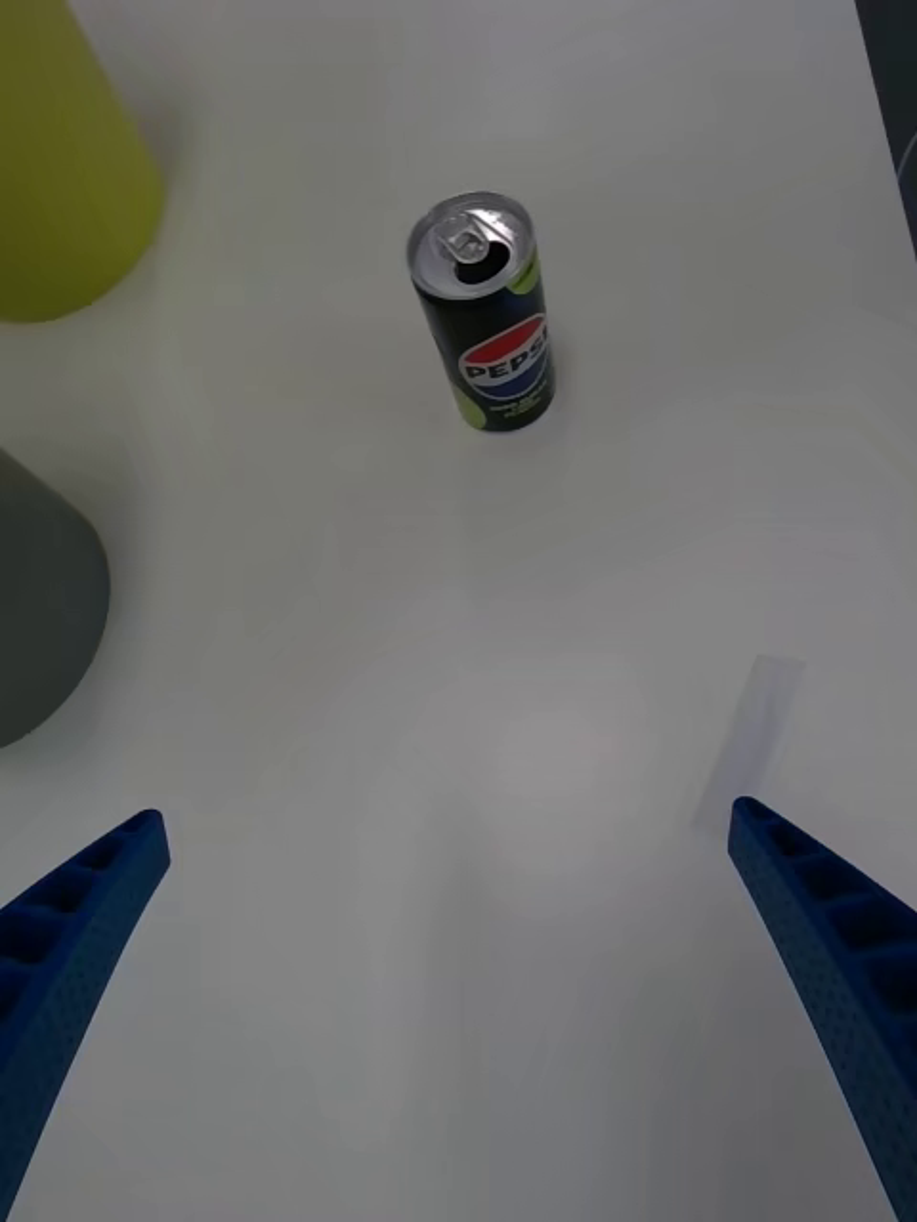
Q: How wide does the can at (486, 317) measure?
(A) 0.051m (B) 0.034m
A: A
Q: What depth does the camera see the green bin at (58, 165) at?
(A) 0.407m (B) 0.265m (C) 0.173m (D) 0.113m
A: A
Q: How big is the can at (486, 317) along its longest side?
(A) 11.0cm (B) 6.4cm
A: A
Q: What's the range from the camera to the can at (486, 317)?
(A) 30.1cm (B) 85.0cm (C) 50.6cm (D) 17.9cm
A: A
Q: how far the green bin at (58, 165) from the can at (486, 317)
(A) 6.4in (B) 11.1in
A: B
